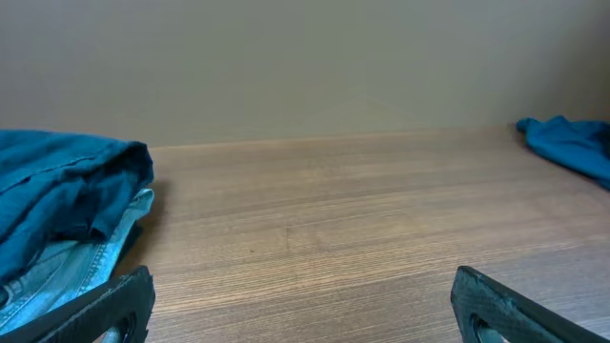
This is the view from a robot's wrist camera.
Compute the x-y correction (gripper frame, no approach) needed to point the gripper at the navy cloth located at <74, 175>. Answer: 23 cm left; 6 cm down
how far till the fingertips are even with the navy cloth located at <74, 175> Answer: 20 cm
